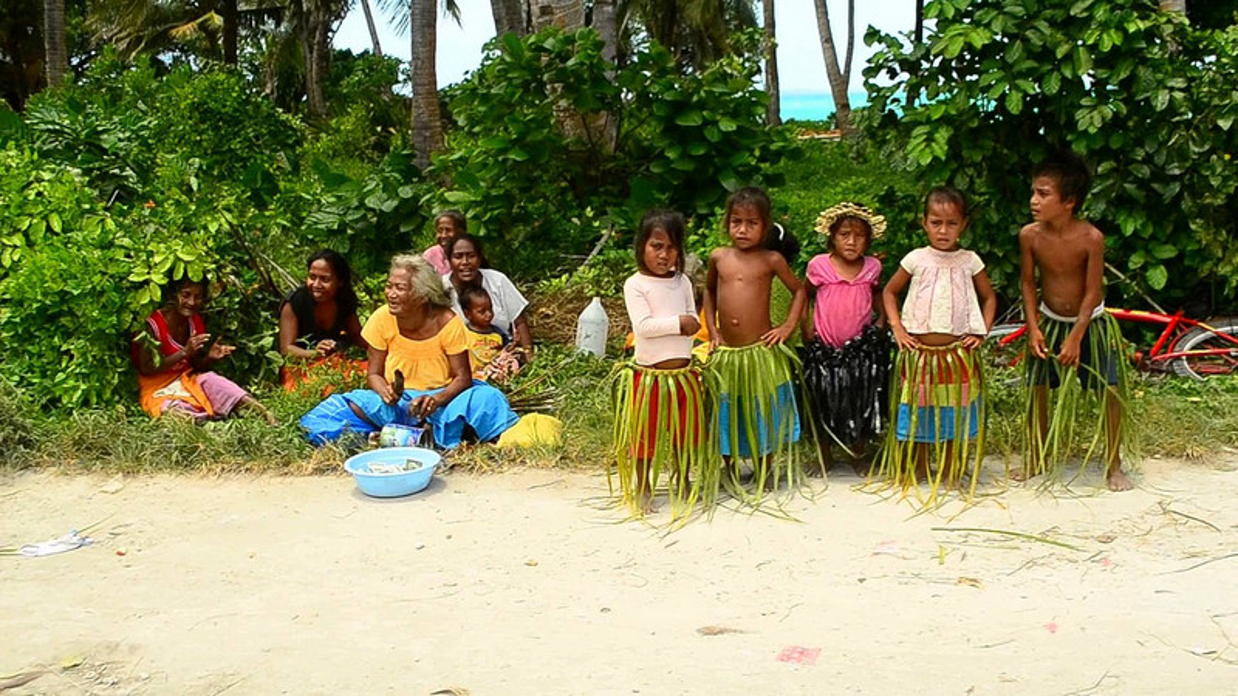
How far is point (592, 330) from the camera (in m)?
6.082
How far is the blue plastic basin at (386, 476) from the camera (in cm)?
450.0
